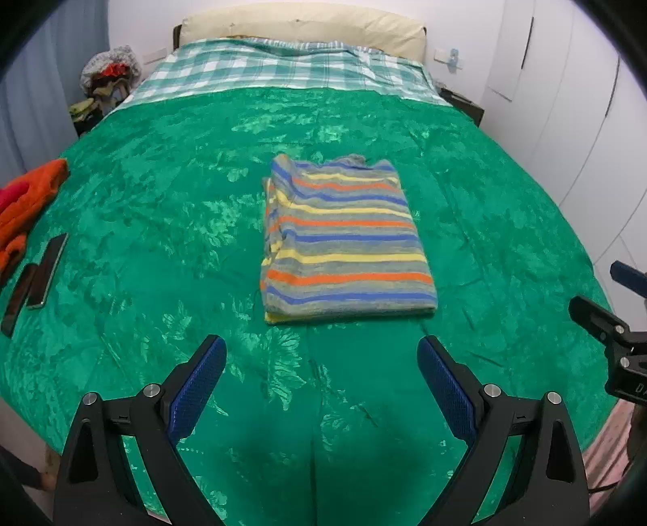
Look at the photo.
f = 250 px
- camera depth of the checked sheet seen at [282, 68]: 94.1 cm
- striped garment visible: Yes
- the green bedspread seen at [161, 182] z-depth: 35.6 cm
